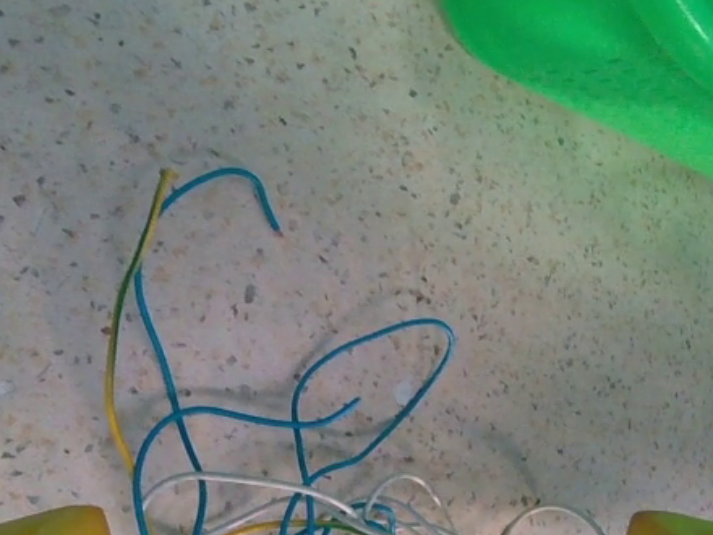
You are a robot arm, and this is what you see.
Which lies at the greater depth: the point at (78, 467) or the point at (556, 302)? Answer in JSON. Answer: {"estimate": "point at (556, 302)"}
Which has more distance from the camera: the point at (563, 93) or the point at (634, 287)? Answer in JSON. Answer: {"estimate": "point at (634, 287)"}
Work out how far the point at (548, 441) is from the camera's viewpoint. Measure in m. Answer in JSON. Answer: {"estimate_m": 0.245}
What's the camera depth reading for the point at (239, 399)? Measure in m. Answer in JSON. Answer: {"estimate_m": 0.181}
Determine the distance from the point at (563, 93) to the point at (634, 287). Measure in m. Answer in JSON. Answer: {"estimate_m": 0.100}
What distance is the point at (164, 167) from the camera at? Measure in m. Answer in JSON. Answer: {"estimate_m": 0.175}
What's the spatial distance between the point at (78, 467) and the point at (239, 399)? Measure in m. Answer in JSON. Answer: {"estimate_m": 0.046}
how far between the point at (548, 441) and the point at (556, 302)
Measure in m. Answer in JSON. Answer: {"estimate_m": 0.055}
